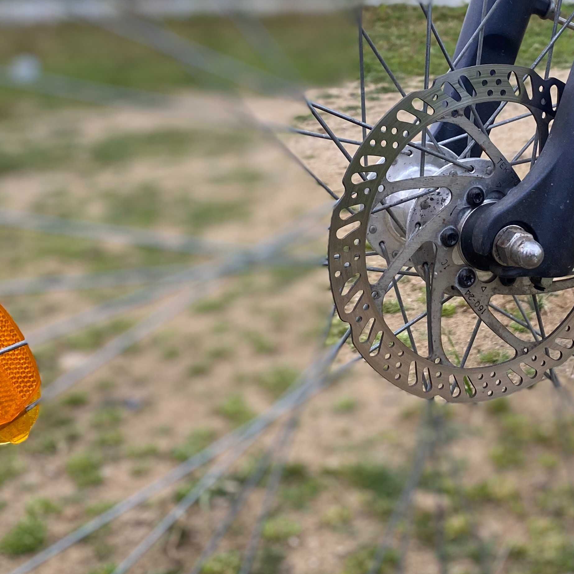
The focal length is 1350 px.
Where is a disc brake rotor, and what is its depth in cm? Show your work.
Location: (424, 253)
Edges: (434, 82), (467, 401)
Span in pixels = sqrt((467 - 434)**2 + (401 - 82)**2) = 321 px
True span ~ 14.8 cm
Distance from the camera = focal length * true span / span in pixels = 1350 * 14.8 / 321 = 62.2 cm
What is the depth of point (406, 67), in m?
0.69
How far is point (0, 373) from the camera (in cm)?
59.3
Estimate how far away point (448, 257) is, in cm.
61.7
